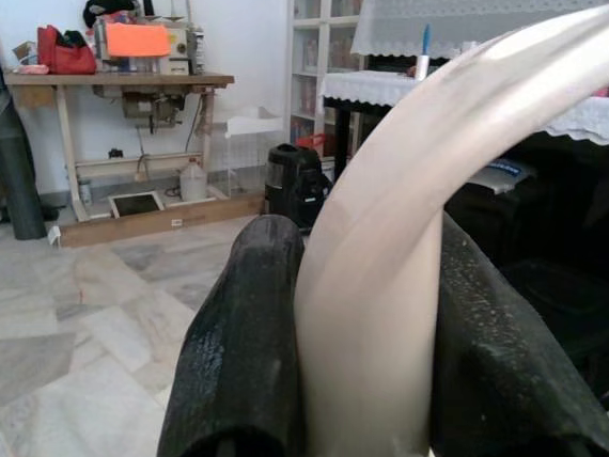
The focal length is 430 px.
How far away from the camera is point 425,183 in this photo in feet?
0.26

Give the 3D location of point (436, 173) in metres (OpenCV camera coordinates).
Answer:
(0.025, -0.010, 0.082)

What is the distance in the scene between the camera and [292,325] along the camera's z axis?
6.6 centimetres

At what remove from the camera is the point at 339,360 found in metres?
0.06

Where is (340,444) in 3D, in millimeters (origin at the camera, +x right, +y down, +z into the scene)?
(5, 32, 63)

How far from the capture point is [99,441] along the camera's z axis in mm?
932

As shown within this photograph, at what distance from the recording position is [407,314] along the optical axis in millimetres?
62

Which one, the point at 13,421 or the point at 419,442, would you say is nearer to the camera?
the point at 419,442

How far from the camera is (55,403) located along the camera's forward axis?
3.354ft

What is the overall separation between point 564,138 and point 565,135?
0.437ft

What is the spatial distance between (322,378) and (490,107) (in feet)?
0.20

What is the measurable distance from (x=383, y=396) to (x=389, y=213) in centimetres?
2.9

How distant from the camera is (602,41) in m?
0.08

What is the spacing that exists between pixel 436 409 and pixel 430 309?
14mm

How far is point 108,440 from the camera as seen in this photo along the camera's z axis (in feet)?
3.07

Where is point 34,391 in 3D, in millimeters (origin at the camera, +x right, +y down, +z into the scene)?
(-674, 407, 1054)

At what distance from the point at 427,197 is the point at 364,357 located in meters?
0.03

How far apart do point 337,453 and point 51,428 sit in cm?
114.2

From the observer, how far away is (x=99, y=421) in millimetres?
981

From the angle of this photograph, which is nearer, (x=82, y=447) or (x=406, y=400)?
(x=406, y=400)
